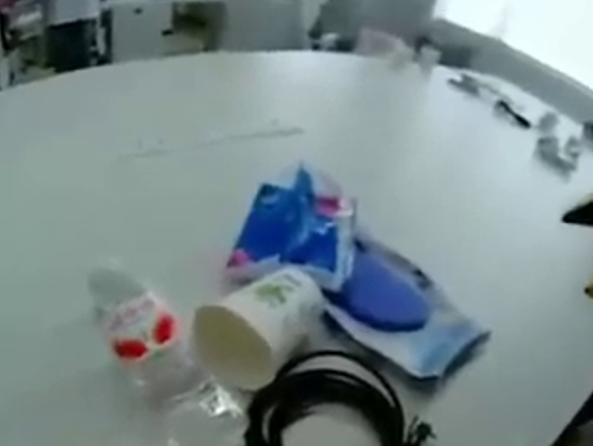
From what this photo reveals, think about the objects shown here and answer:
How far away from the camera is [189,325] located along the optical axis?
0.313 meters

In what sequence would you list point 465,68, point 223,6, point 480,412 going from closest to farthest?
point 480,412
point 223,6
point 465,68

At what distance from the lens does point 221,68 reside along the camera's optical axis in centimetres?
94.5

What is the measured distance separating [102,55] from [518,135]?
9.216ft

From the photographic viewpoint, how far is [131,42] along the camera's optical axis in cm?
263.8

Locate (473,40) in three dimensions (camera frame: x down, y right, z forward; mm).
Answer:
(-1259, 1143, 2300)

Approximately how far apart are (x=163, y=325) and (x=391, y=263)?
0.247 meters

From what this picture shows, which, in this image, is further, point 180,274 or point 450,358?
point 180,274

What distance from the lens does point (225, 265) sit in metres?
0.362

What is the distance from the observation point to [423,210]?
519mm

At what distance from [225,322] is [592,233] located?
2.247 ft

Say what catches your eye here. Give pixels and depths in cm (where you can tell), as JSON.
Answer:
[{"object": "coiled black cable", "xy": [329, 428]}, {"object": "crushed clear water bottle", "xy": [148, 354]}, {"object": "tipped paper cup", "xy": [257, 327], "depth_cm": 24.2}, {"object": "blue plastic package", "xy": [399, 303], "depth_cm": 35.6}, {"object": "crumpled blue wrapper", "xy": [291, 225], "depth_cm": 37.8}]

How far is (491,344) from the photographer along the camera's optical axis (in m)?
0.343

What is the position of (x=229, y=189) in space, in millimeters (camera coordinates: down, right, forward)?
(-42, -81, 488)

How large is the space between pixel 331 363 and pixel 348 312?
0.175 feet

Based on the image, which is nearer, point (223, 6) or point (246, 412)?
point (246, 412)

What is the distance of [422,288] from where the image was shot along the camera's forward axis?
385mm

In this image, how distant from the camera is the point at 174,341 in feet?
0.781
